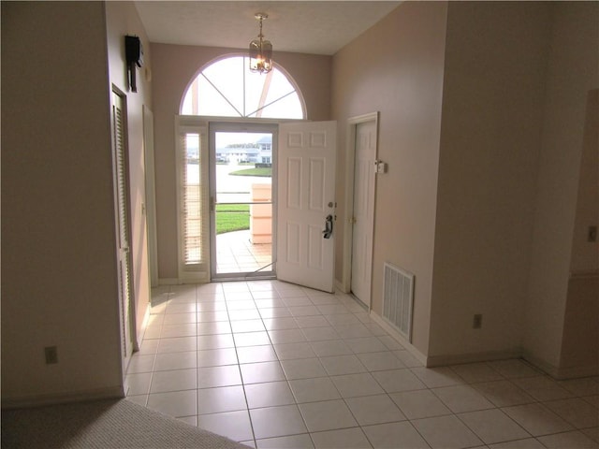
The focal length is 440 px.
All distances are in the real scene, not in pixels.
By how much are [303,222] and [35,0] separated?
3387 millimetres

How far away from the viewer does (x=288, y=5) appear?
367 cm

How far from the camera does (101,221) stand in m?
2.61

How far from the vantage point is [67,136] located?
2500mm

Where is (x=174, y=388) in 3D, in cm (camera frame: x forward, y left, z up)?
(291, 82, -108)

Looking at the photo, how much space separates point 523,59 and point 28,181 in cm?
332

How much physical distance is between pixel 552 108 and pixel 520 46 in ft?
1.64

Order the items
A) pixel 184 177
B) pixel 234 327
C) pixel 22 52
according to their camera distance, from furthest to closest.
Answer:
pixel 184 177 > pixel 234 327 > pixel 22 52

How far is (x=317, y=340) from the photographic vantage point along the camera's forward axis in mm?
3740

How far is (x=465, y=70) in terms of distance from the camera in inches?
121

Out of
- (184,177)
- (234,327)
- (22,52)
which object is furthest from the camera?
(184,177)

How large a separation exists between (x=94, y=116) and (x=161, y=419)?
5.85 feet

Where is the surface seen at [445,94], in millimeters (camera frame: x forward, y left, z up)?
(3057, -1007, 897)

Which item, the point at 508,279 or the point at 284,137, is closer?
the point at 508,279

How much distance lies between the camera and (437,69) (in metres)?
3.11

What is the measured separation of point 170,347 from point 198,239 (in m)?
1.97

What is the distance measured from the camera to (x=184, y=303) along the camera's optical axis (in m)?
4.61

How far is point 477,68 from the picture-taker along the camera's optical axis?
3.09 m

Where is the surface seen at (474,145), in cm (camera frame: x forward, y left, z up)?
(315, -125, 56)

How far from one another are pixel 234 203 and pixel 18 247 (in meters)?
3.13

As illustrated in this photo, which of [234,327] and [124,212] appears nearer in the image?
[124,212]

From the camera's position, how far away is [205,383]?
9.78 ft
